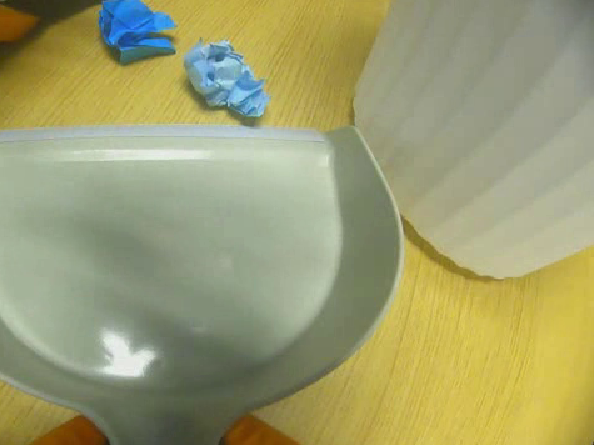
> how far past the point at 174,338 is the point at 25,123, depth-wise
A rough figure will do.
76 mm
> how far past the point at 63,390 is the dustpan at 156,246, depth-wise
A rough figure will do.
54 mm
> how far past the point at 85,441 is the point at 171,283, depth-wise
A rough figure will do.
65 mm
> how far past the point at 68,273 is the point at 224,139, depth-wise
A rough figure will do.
42 mm
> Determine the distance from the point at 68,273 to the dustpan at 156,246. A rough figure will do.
39 mm
